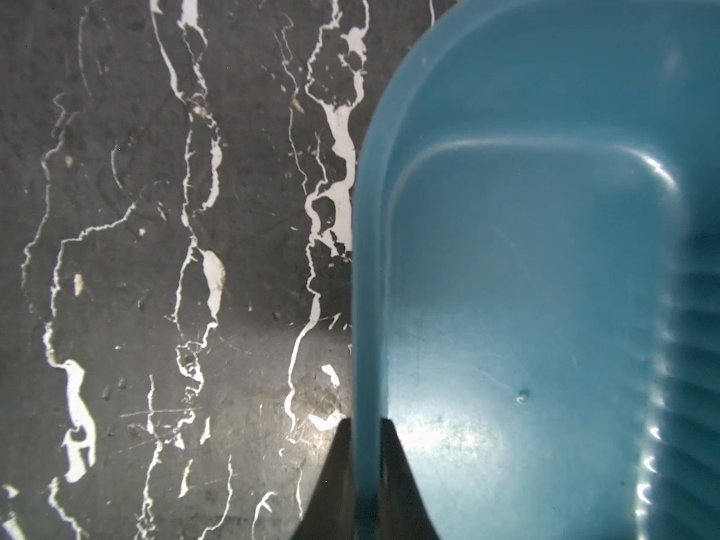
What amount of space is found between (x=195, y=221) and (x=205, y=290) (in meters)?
0.027

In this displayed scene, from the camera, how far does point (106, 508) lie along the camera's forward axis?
14.1 centimetres

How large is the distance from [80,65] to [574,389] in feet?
0.796

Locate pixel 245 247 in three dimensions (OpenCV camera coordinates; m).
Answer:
(-0.048, -0.009, 0.128)

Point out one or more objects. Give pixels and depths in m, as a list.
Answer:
- storage box [716, 373]: 0.126 m

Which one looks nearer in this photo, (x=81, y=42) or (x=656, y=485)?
(x=81, y=42)

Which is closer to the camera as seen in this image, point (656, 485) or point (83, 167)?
point (83, 167)

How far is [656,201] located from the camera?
5.03 inches

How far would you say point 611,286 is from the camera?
132 mm

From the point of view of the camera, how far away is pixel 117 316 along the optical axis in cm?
13.0

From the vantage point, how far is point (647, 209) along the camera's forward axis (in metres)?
0.128

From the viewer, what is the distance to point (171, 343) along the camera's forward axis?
0.132m

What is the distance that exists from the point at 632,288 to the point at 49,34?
258 millimetres

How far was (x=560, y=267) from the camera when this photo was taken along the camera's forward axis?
129 mm

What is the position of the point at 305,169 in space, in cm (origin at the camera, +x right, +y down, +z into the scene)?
(-2.2, -3.9, 12.5)

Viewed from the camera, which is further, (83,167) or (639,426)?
(639,426)

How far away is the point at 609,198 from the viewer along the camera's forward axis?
126 millimetres

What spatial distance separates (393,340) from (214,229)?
0.287 feet
